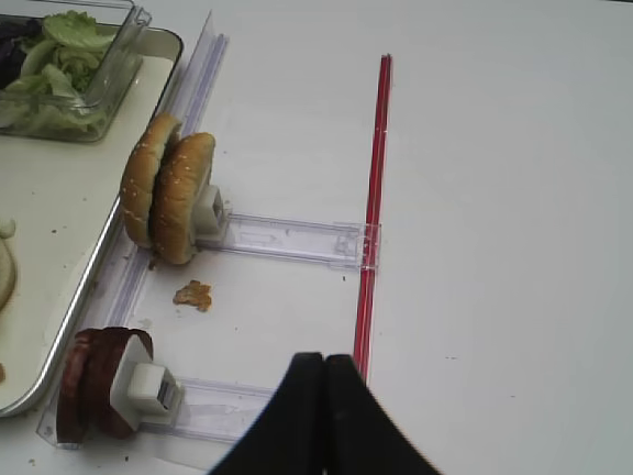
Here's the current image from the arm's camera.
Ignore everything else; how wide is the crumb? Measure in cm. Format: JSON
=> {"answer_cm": 2.0}
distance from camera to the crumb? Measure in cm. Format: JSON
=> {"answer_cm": 30.1}
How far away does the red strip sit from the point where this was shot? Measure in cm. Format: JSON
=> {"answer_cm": 34.0}
